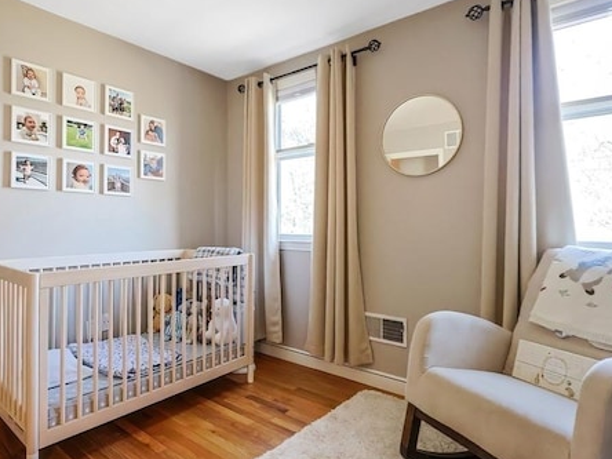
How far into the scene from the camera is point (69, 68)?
7.19 feet

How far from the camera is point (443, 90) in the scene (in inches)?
89.0

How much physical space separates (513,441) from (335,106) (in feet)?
6.68

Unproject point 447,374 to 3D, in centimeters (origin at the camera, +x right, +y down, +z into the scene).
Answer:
(54, 56, 155)

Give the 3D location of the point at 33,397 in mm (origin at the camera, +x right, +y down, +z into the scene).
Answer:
(-1111, 681, 1453)

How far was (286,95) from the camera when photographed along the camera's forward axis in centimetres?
297

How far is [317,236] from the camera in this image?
8.64 feet

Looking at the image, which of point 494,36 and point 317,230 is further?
point 317,230

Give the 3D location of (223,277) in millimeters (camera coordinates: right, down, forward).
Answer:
(-539, 305, 2363)

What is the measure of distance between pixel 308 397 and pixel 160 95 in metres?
2.40

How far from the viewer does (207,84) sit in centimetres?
313

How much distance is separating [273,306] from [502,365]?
1622 mm

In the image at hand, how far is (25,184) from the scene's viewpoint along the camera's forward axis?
6.65 feet

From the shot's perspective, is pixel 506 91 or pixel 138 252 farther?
pixel 138 252

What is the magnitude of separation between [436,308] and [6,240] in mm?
2534

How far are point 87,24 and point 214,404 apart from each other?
2.55 metres

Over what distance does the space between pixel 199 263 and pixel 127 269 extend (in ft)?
1.47

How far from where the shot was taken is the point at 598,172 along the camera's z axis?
1930 millimetres

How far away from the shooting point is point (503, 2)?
6.63 ft

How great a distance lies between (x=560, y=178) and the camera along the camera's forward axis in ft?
6.17
